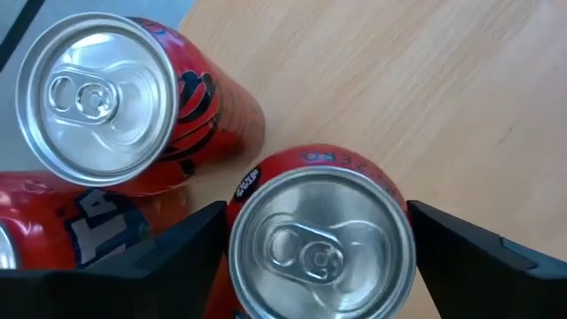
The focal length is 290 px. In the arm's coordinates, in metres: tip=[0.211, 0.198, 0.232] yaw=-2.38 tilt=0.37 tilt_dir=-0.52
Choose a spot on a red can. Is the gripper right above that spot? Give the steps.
Red can: at (319, 235)
Where the gripper would land: (312, 212)
Error right in the image ≈ 0.002 m
Error up in the image ≈ -0.002 m
Image right, in the arm's axes = (cos(yaw), sin(yaw)) = (cos(-2.38), sin(-2.38)) = (-0.724, -0.690)
Image up, in the arm's axes = (-sin(yaw), cos(yaw)) = (0.690, -0.724)
Move = error right × image right + error up × image up = 0.002 × (-0.724, -0.690) + (-0.002) × (0.690, -0.724) = (-0.003, 0.000) m
New position = tip + move = (0.211, 0.198) + (-0.003, 0.000) = (0.208, 0.198) m
Distance to move = √((-0.003)² + 0.000²) = 0.003 m
Lined up (within 0.02 m)? 0.003 < 0.02, so yes
